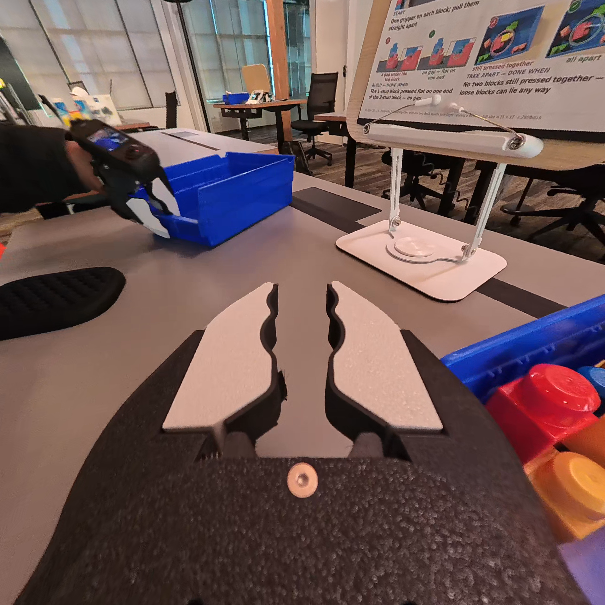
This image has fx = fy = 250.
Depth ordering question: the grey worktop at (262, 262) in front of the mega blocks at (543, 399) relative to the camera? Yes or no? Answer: No
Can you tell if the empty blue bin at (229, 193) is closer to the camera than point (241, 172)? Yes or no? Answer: Yes
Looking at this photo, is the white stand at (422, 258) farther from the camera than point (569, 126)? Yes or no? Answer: Yes
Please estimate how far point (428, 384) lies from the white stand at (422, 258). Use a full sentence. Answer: The real-world distance between point (428, 384) and the white stand at (422, 258) is approximately 356 mm.
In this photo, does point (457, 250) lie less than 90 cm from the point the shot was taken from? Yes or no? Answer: Yes
